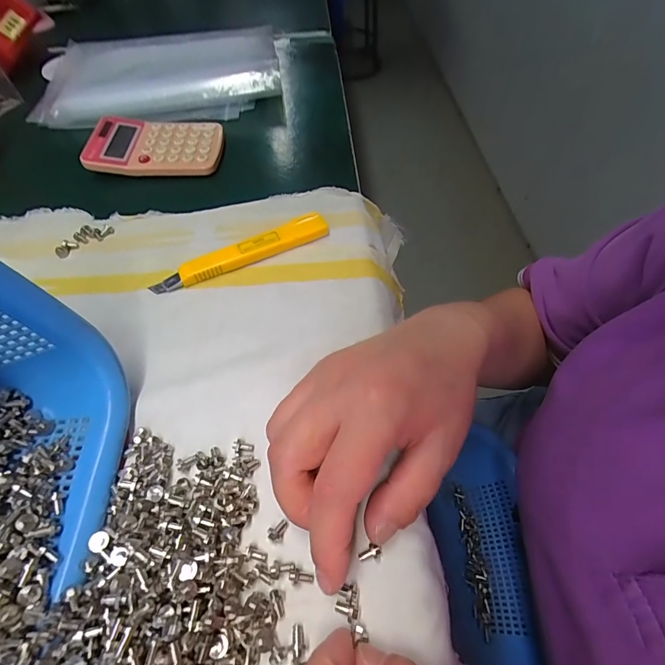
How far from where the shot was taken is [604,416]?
202mm

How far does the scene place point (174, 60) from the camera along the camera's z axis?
442 millimetres

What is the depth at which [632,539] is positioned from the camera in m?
0.172

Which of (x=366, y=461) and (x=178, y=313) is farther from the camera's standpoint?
(x=178, y=313)

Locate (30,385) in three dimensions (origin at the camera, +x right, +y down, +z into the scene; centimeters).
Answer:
(-16.8, 2.9, 20.9)

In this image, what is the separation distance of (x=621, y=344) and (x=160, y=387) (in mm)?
263

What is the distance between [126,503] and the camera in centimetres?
18.6

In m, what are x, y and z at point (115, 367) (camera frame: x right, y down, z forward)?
(-0.119, 0.019, 0.207)

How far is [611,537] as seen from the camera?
18.0 centimetres

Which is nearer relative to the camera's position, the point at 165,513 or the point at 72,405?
the point at 165,513

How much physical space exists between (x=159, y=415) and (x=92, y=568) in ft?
0.245

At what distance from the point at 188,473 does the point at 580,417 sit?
22.0 cm

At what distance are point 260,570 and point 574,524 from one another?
163 millimetres

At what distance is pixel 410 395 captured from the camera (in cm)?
16.5

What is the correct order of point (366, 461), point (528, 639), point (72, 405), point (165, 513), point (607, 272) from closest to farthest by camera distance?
point (366, 461), point (165, 513), point (72, 405), point (607, 272), point (528, 639)

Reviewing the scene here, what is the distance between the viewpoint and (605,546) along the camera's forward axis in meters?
0.181

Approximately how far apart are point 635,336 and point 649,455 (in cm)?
6.2

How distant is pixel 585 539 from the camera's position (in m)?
0.191

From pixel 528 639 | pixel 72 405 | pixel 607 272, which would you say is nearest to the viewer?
pixel 72 405

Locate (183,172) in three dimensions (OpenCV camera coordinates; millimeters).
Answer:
(-133, -143, 335)

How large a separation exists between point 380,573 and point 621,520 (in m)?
0.117

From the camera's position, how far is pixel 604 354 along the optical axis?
21.6 cm
